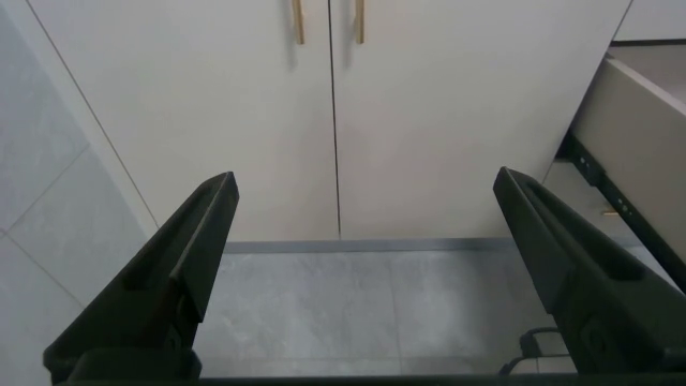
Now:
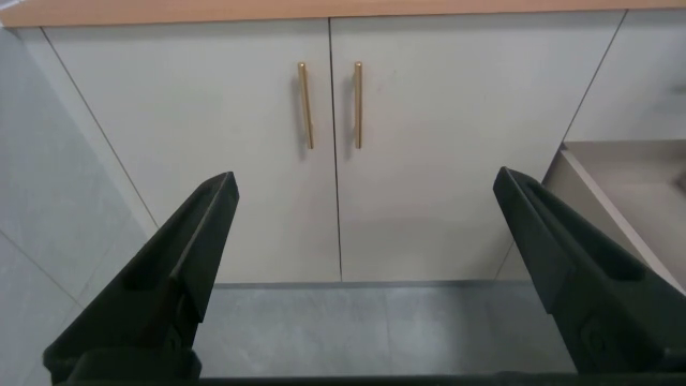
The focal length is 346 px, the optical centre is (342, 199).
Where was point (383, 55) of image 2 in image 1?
out of view
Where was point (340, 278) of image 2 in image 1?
[339, 236]
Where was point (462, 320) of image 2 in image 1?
[478, 285]
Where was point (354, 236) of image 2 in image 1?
[354, 178]
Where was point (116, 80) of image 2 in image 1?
out of view
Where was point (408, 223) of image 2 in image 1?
[419, 160]
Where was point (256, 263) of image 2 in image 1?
[241, 214]
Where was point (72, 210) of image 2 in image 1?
out of view
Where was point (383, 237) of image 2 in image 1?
[388, 179]
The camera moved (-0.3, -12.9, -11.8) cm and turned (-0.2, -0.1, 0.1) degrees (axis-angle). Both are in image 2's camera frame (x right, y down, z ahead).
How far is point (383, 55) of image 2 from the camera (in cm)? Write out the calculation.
In image 1: out of view, so can't triangulate
Estimated depth: about 50.5 cm
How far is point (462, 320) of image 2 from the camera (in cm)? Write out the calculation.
In image 1: (478, 285)
Lens distortion: small
Without the rotation = (478, 285) rotated by (0.2, 0.1, -0.1) degrees = (479, 284)
Disparity in y = 284 - 320 = -36 px
Pixels from centre = 284 - 199 = 85 px
Depth = (focal length * move down - pixels from centre * move ahead) / disparity = (346 * (-12.9) - 85 * (-11.8)) / (-36) = (-4463.4 - (-1003)) / (-36) = -3460.4 / (-36) = 96.1 cm
